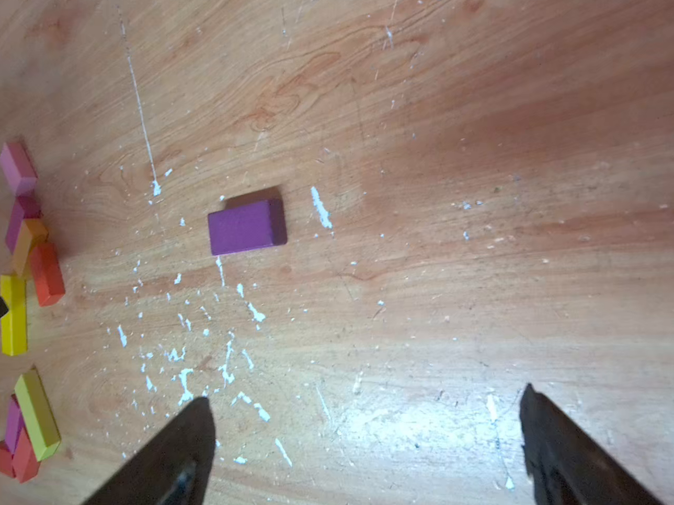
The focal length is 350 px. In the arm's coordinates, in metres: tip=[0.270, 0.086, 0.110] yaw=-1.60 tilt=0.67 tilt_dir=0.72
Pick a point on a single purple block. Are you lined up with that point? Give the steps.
Single purple block: pixel (246, 230)
Going straight down, the gripper lands at: (461, 321)
Error right in the image: about -0.140 m
Error up in the image: about 0.042 m
Image right, in the arm's axes = (cos(yaw), sin(yaw)) = (cos(-1.60), sin(-1.60)) = (-0.029, -1.000)
Image up, in the arm's axes = (-sin(yaw), cos(yaw)) = (1.000, -0.029)
Move = error right * image right + error up * image up = -0.140 * (-0.029, -1.000) + 0.042 * (1.000, -0.029) = (0.046, 0.139) m
New position = tip + move = (0.270, 0.086) + (0.046, 0.139) = (0.316, 0.225) m
Distance to move = sqrt(0.046^2 + 0.139^2) = 0.146 m
Lined up (within 0.02 m)? 0.146 >= 0.02, so no
